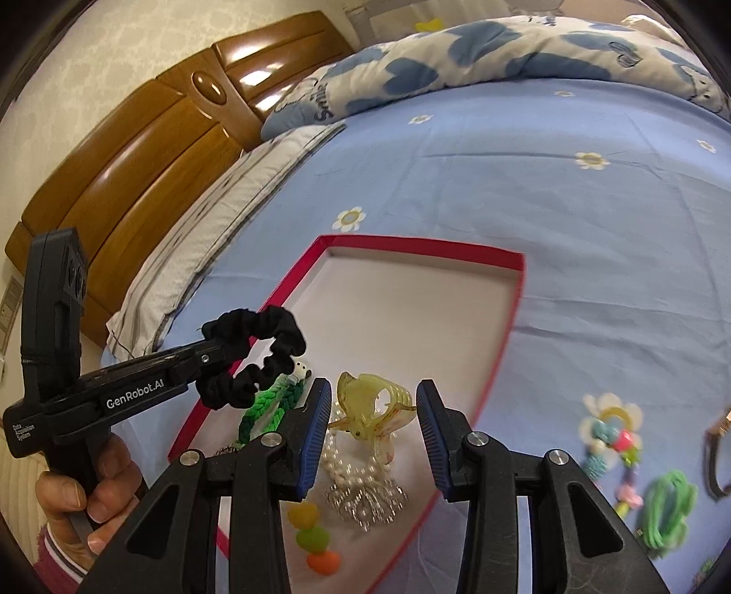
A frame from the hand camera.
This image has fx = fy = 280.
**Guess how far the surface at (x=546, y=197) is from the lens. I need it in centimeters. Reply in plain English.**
Along the camera's viewing axis, the surface at (x=546, y=197) is 22.5 centimeters out.

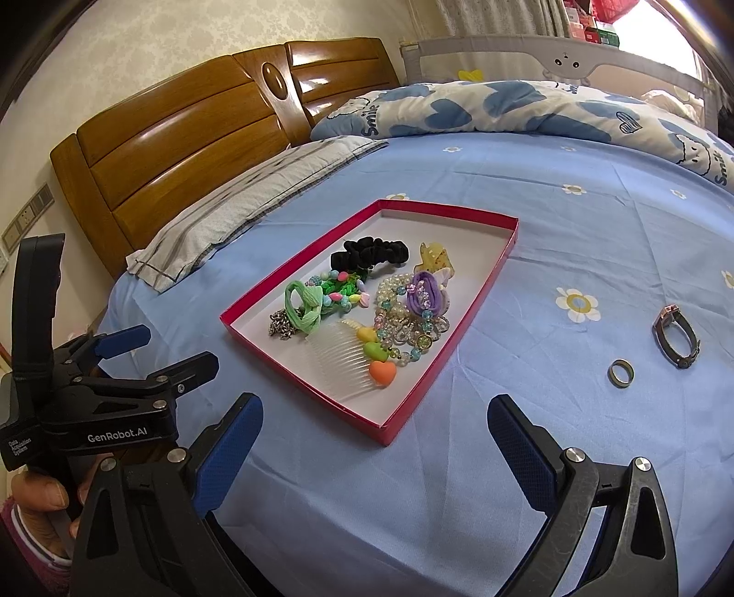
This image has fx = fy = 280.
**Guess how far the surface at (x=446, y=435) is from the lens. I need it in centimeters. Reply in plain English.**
Along the camera's viewing axis, the surface at (x=446, y=435) is 16.2 centimeters out.

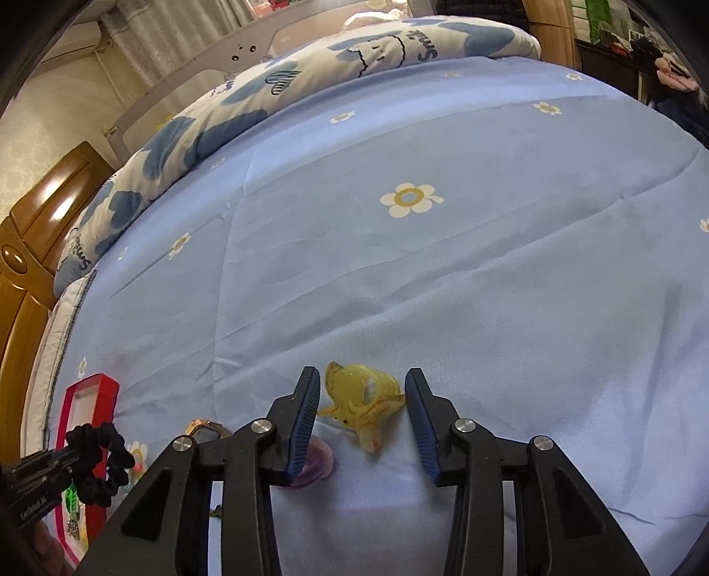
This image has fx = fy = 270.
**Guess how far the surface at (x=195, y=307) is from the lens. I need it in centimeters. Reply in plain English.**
Along the camera's viewing axis, the surface at (x=195, y=307) is 23.0 centimeters out.

